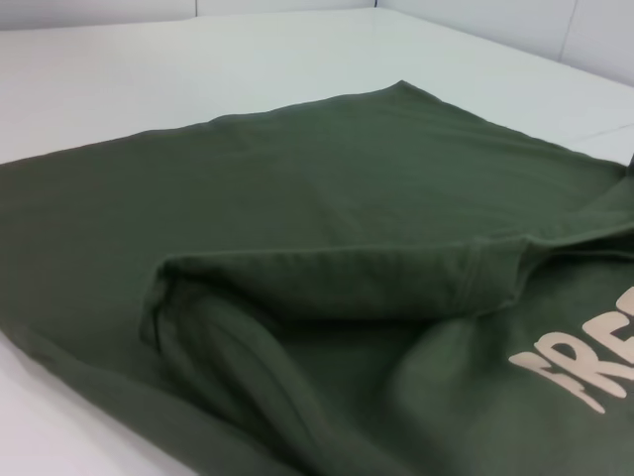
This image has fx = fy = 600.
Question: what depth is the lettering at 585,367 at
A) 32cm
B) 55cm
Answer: A

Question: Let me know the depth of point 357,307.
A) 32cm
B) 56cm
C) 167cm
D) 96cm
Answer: A

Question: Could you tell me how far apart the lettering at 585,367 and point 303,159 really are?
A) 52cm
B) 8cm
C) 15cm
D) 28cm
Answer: D

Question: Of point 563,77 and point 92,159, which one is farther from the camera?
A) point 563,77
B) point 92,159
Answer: A

